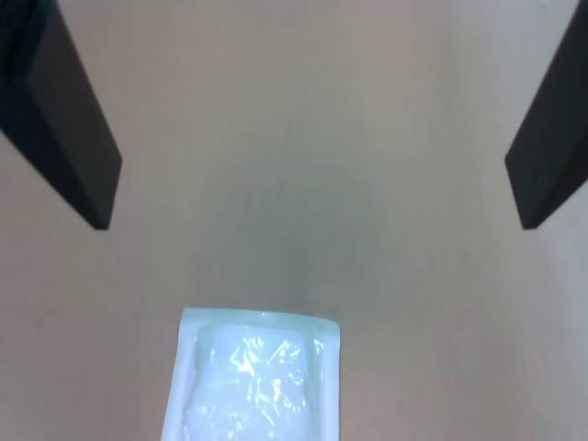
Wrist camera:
<question>Does point (187, 97) fall at a range of less than 7.7in from the camera? Yes or no?</question>
<answer>No.</answer>
<question>Does point (28, 226) fall at a range of less than 4in from the camera? Yes or no?</question>
<answer>No.</answer>
<question>Does point (514, 318) fall at a range of less than 20in from the camera? Yes or no?</question>
<answer>Yes.</answer>
